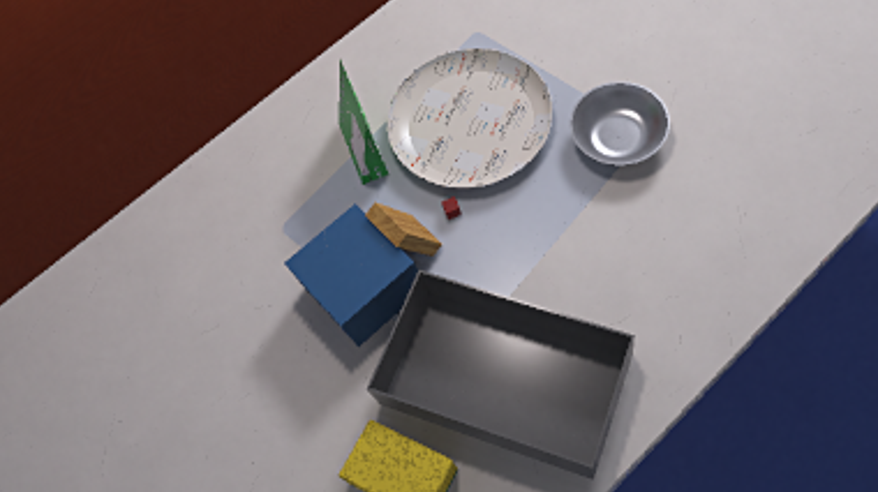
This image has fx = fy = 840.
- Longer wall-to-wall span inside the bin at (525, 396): 234 millimeters
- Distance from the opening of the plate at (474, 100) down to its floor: 17 millimeters
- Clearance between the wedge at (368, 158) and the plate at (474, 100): 16 millimeters
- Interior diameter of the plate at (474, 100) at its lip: 203 millimeters
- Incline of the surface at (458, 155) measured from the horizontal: 0°
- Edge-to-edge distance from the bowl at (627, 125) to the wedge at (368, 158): 227 millimeters
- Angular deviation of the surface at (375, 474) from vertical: 90°
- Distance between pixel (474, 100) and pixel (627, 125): 195 millimeters
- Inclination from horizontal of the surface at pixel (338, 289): 0°
